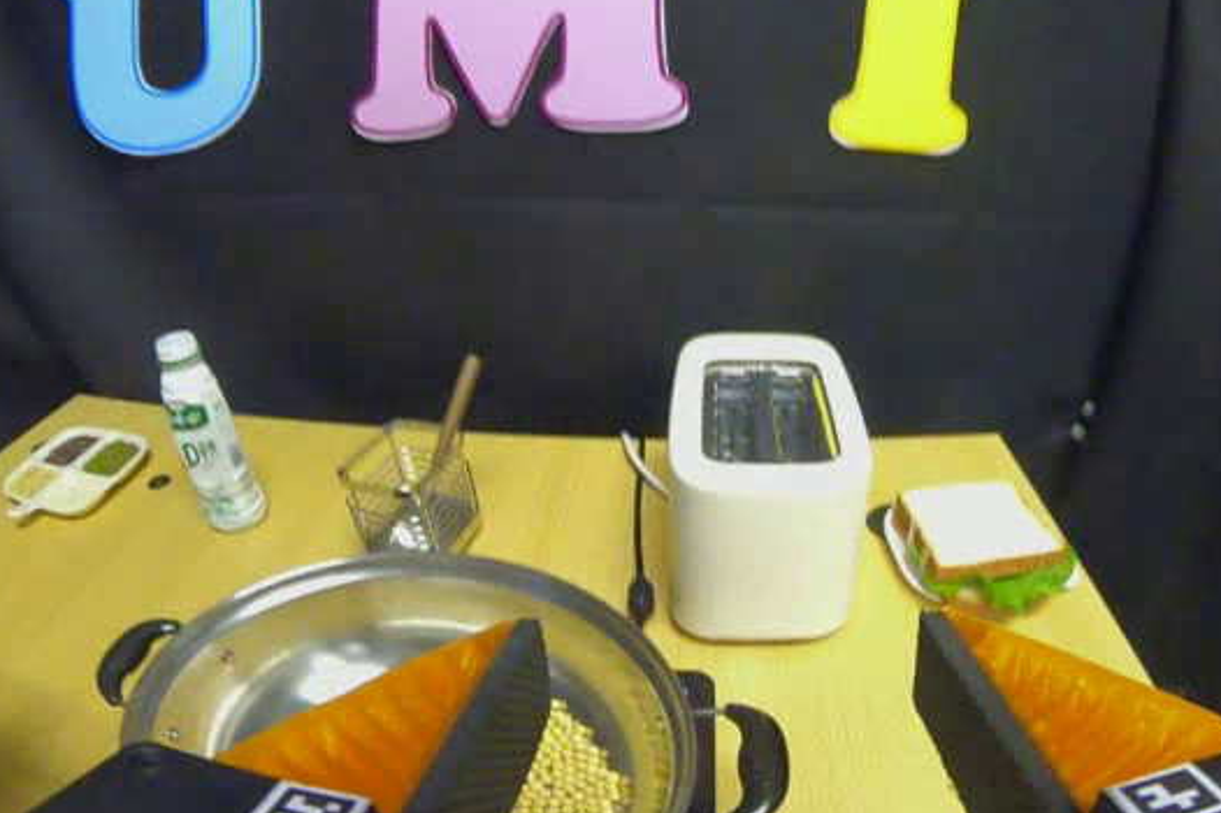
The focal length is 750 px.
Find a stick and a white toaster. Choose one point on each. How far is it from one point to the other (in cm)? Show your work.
Stick: pixel (458, 403), depth ≈ 58.5 cm
White toaster: pixel (764, 484), depth ≈ 42.1 cm
Offset in the image plane ≈ 24.3 cm
Depth offset = 58.5 - 42.1 = 16.4 cm
Total distance = √(offset in the image plane² + depth offset²) = √(24.3² + 16.4²) = 29.3 cm
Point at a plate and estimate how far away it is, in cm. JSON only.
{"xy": [904, 560], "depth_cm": 53.8}
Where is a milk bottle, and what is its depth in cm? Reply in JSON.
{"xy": [212, 400], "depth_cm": 52.4}
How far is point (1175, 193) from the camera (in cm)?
81.9
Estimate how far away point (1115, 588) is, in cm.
92.8
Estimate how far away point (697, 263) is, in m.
0.835
